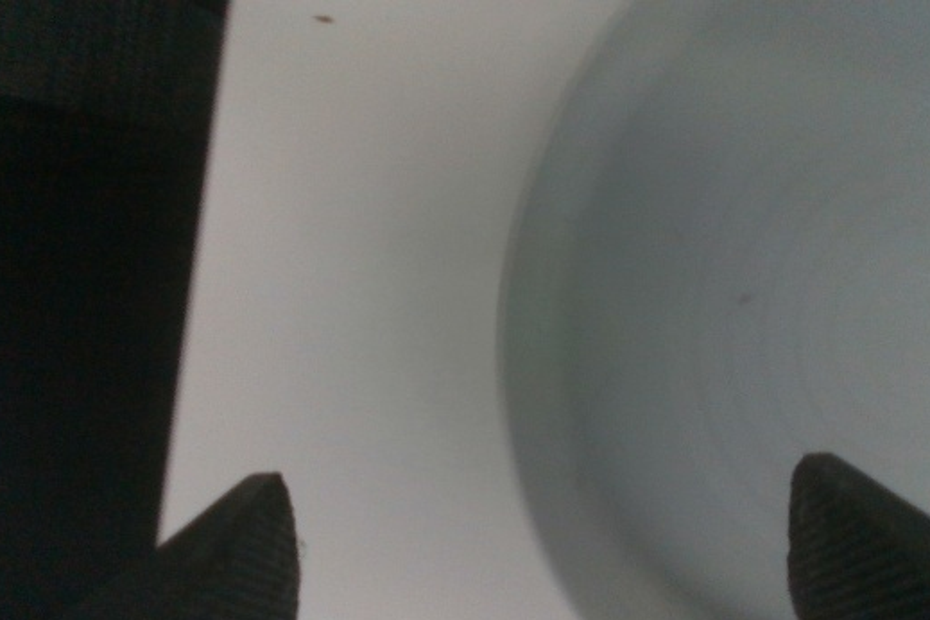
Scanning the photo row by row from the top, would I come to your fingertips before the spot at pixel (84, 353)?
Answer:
No.
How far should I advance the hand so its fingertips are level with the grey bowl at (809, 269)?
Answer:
6.7 centimetres forward.
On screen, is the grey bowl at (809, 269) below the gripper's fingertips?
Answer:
No.
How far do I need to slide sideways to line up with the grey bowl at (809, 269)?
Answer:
Looks like 5.8 centimetres right.
